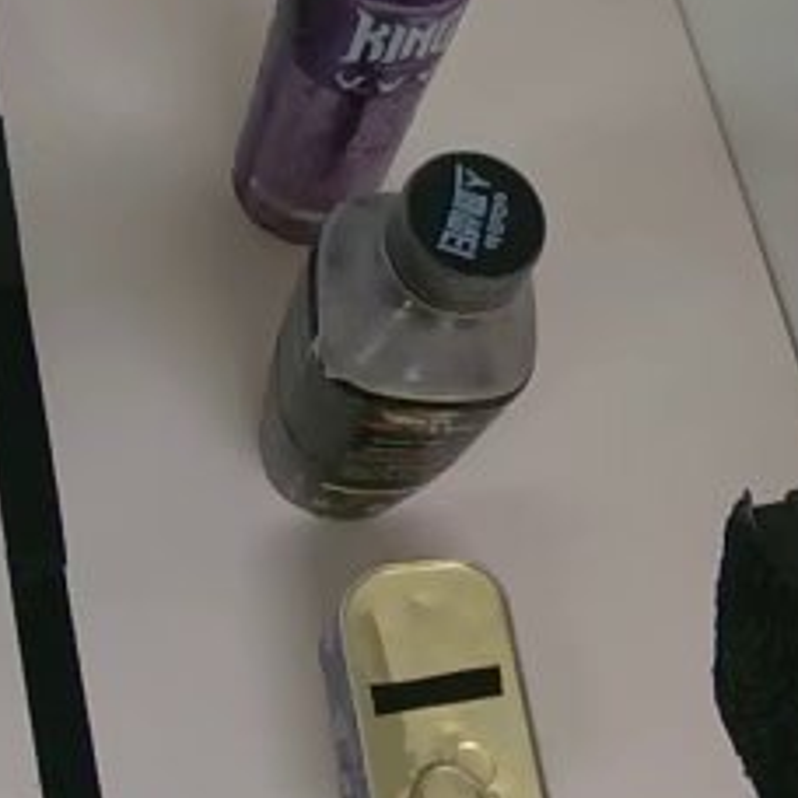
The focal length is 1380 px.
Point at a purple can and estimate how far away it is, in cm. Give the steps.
Pixel: (355, 50)
Edges: (272, 23), (434, 66)
Span in pixels = √((434 - 272)² + (66 - 23)²) = 168 px
Real span ≈ 5.3 cm
Depth = focal length · real span / span in pixels = 1380 · 5.3 / 168 = 43.5 cm
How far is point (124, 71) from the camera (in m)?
0.542
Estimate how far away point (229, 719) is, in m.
0.460
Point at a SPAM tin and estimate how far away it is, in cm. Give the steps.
Pixel: (435, 719)
Edges: (336, 743), (527, 703)
Span in pixels = √((527 - 336)² + (743 - 703)²) = 195 px
Real span ≈ 6.2 cm
Depth = focal length · real span / span in pixels = 1380 · 6.2 / 195 = 43.9 cm
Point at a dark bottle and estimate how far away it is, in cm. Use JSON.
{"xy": [397, 383], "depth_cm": 38.4}
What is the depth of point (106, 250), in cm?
51.3
